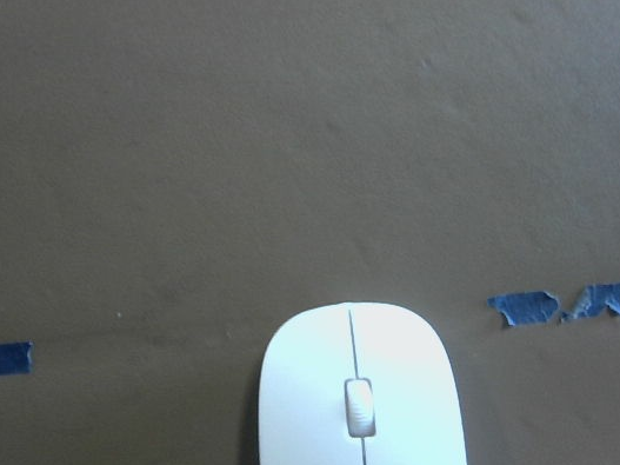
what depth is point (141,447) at around 6.6 inches
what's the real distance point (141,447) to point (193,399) around 0.9 inches
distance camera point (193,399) around 6.6 inches
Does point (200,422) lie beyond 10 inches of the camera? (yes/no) no
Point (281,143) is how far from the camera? around 6.6 inches
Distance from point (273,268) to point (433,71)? around 3.1 inches
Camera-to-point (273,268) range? around 6.7 inches
